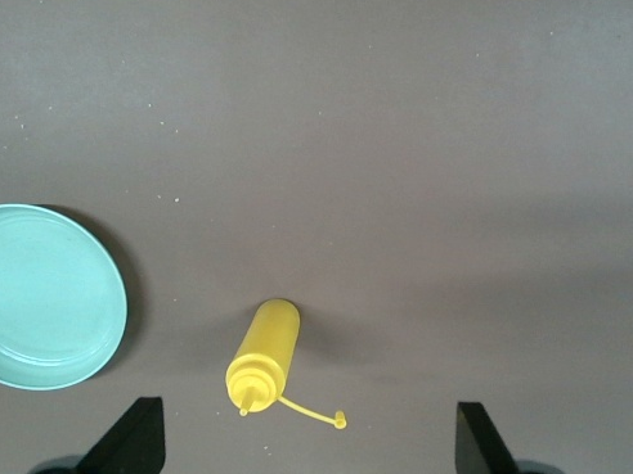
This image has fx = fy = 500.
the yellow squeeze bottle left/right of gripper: left
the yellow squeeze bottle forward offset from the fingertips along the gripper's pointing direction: 21.3 centimetres
